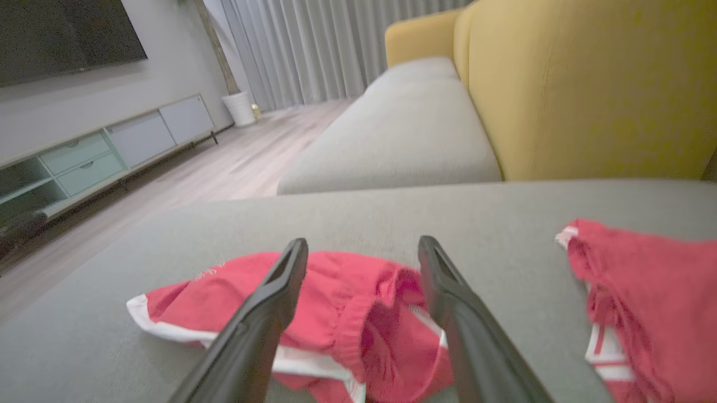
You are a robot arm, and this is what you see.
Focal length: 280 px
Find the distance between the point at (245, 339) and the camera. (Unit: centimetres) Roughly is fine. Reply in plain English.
The camera is separated from the point at (245, 339) by 7cm.

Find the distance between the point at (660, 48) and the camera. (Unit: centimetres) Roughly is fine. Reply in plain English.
The camera is separated from the point at (660, 48) by 36cm.

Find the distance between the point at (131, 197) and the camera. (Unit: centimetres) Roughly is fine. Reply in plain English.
The camera is separated from the point at (131, 197) by 196cm.

